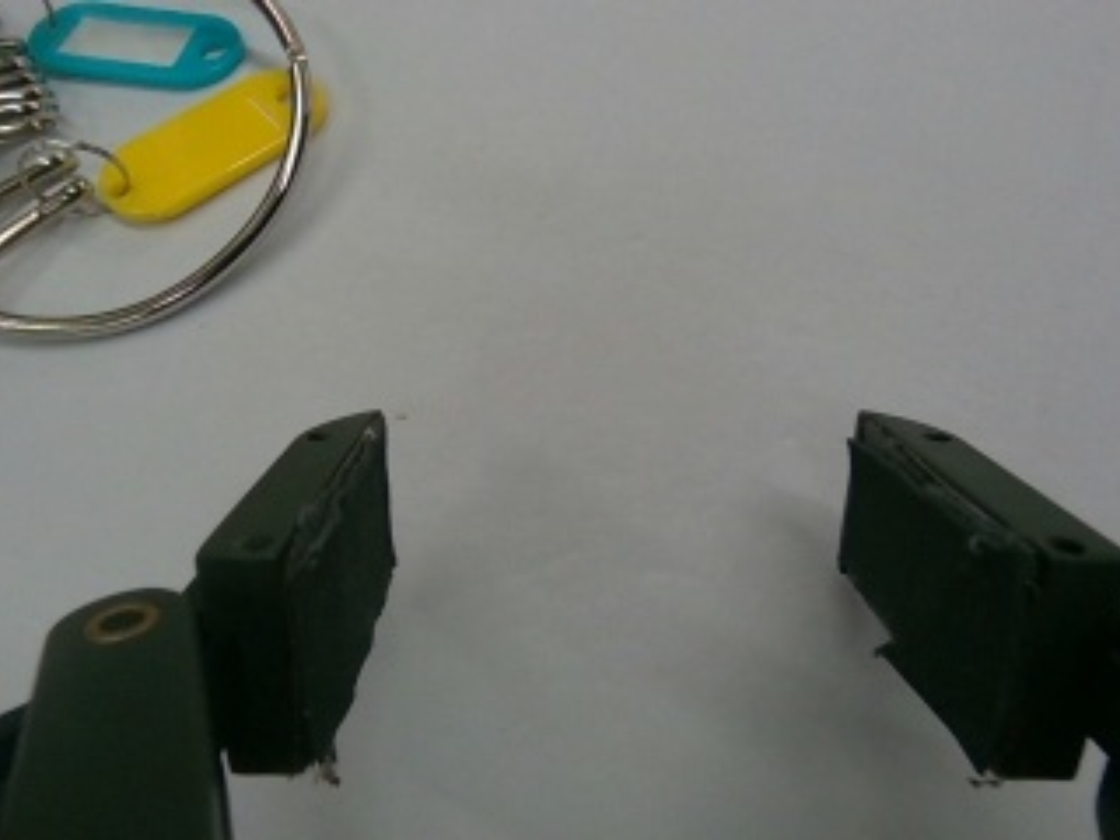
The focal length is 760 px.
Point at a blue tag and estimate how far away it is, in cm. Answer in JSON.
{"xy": [211, 54], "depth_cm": 16.7}
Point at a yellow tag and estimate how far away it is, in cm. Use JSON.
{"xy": [194, 155], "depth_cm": 14.9}
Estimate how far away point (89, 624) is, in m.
0.06
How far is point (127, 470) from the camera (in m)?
0.12
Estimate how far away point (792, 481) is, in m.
0.12
